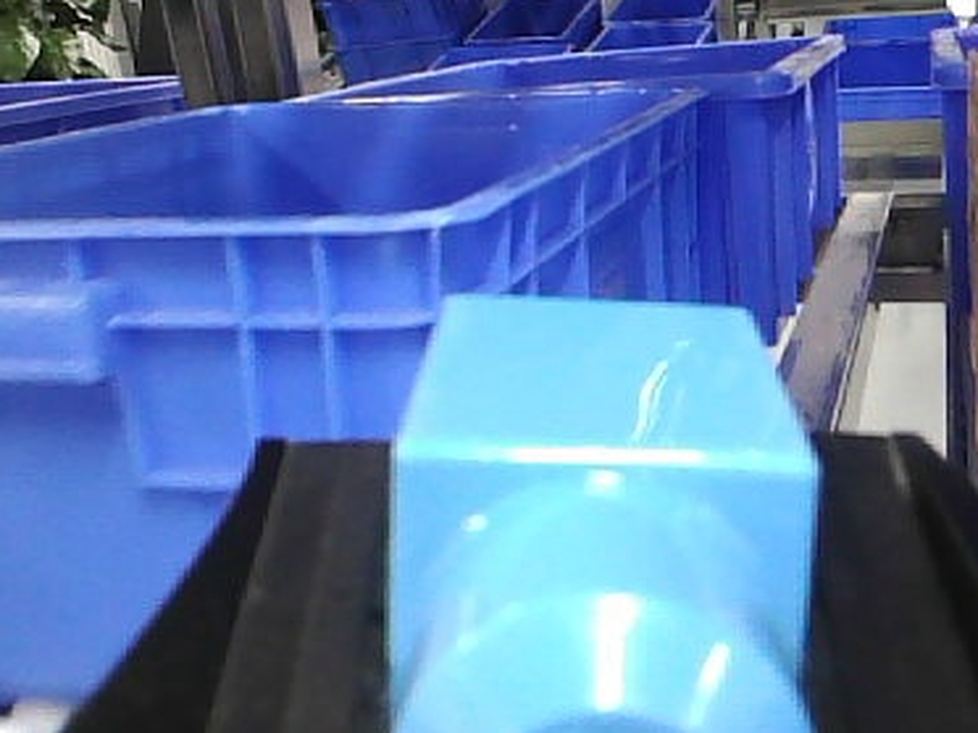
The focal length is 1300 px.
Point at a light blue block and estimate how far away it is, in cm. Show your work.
Position in the image: (603, 489)
Edges: (393, 574), (808, 574)
Apparent size = 808 - 393 = 415 px
True size ≈ 3.0 cm
Distance = focal length · true size / apparent size = 1300 · 3.0 / 415 = 9.4 cm
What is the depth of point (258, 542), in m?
0.100
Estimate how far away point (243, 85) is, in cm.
113.4
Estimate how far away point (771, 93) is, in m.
0.765
